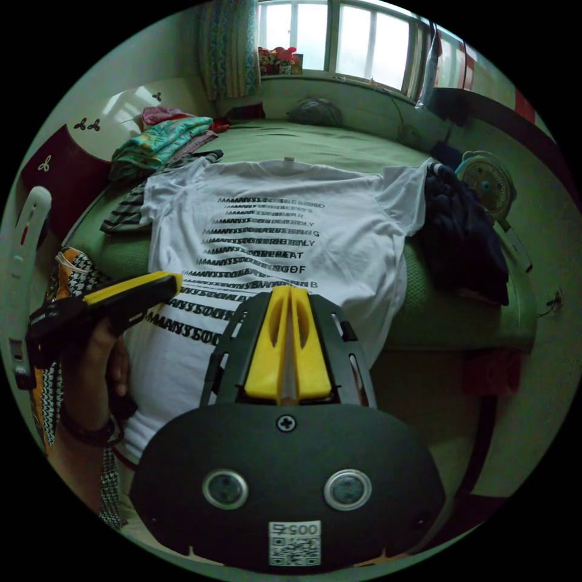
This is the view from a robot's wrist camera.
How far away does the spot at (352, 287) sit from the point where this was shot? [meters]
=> It's about 0.276 m away.
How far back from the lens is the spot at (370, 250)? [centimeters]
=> Maybe 30.7 cm.
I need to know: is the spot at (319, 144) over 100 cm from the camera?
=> No.
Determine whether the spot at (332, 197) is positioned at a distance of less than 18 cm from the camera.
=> No.
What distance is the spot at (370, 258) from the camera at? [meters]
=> Depth: 0.298 m.
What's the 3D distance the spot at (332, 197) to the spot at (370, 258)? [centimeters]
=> roughly 21.5 cm
